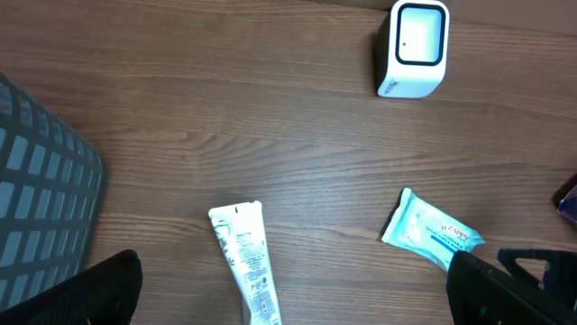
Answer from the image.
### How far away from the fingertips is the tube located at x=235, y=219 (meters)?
0.299 meters

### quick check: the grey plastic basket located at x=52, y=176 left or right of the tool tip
left

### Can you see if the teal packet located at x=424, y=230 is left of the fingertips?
no

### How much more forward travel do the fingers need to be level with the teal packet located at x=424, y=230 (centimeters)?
25.5 centimeters

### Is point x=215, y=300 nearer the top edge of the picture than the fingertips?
no

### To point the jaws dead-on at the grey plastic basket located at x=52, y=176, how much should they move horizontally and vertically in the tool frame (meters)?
left by 0.219 meters, down by 0.056 meters

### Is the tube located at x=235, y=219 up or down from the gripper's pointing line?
down

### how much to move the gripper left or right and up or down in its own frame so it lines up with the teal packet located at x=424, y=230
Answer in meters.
right by 0.188 meters, down by 0.192 meters

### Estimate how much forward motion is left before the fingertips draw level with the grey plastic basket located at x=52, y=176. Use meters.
0.163 meters

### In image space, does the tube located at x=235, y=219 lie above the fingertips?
yes

